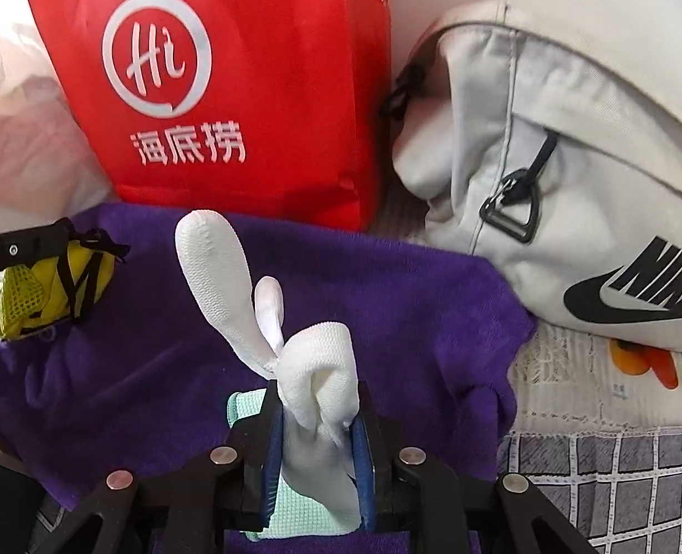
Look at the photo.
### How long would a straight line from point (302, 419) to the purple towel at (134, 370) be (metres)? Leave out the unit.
0.153

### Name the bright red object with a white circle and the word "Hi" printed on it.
A shopping bag.

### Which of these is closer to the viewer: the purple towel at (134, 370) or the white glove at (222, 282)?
white glove

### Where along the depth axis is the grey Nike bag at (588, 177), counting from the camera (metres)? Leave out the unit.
0.134

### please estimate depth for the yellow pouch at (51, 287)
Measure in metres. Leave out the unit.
0.158

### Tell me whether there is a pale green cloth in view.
Yes, there is.

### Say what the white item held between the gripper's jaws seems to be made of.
It seems to be made of soft knitted fabric.

